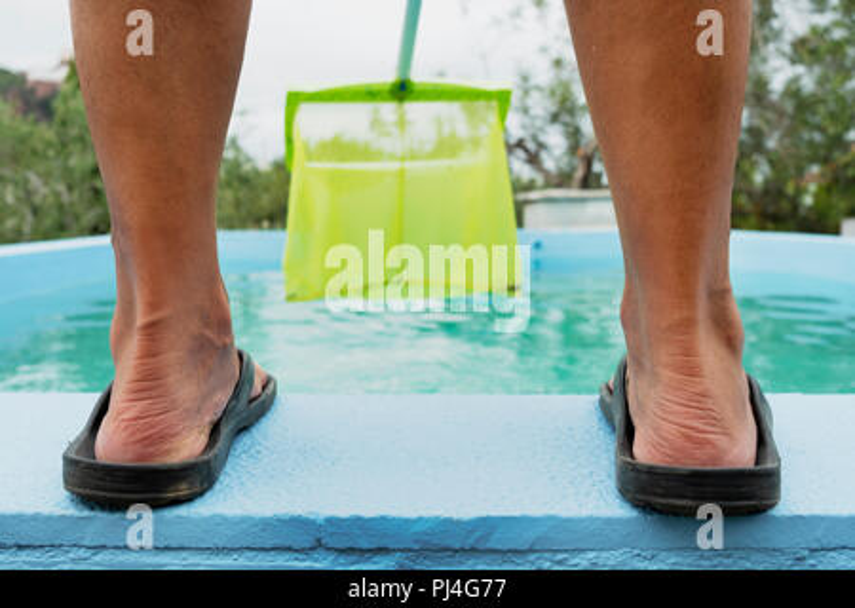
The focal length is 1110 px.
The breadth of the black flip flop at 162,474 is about 4 inches.
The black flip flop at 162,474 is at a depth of 30 inches.
